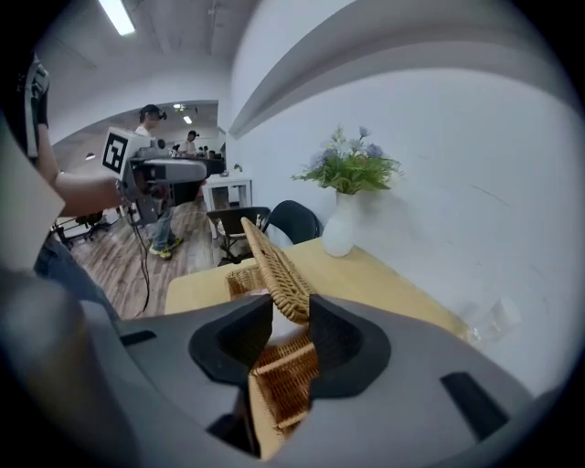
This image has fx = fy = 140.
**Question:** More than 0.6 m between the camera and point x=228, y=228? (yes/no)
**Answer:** Yes

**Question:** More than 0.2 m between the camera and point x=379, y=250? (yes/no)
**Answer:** Yes

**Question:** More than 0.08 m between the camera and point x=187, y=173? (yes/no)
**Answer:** Yes

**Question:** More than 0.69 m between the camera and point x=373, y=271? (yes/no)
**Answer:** No

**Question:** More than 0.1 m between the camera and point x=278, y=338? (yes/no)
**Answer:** Yes

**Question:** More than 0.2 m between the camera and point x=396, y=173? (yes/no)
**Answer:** Yes

